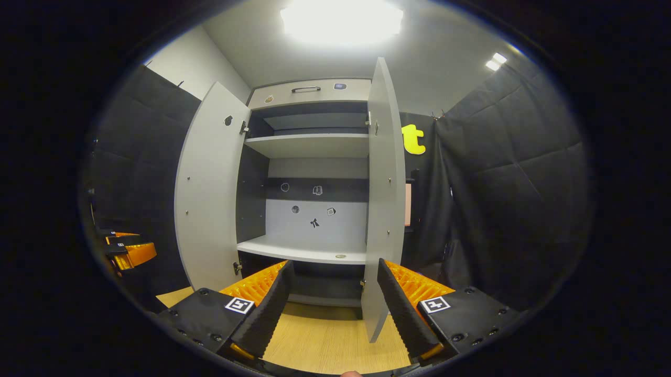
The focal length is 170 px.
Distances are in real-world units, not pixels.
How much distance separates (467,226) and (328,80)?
1102 mm

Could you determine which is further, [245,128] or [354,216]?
[354,216]

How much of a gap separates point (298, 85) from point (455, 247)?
1311 millimetres

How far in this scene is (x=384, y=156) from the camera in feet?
1.06

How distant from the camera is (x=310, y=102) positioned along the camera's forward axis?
0.52 meters

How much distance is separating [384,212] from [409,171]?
2.691ft

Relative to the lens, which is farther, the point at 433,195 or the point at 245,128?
the point at 433,195

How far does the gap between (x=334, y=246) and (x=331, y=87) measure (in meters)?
0.73

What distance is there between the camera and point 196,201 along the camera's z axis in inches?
14.31

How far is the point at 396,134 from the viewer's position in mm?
253

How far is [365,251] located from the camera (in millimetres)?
603

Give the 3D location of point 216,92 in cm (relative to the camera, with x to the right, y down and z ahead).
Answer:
(-38.4, -36.4, 33.5)

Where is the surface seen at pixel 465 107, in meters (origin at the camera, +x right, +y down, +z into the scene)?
(0.751, -0.567, 0.634)

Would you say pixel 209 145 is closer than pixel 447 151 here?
Yes

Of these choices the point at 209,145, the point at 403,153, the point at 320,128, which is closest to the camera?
the point at 403,153

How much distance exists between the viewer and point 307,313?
482 millimetres

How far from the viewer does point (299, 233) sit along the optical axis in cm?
80.2

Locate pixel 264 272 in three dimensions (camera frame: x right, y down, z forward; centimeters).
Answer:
(-5.8, 7.3, 11.2)

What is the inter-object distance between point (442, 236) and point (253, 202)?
1.14 metres

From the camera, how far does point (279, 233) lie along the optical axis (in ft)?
2.65

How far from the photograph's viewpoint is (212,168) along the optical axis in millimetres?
416

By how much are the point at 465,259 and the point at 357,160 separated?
0.95 meters

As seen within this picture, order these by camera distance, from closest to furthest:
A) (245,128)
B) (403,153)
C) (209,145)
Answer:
(403,153)
(209,145)
(245,128)
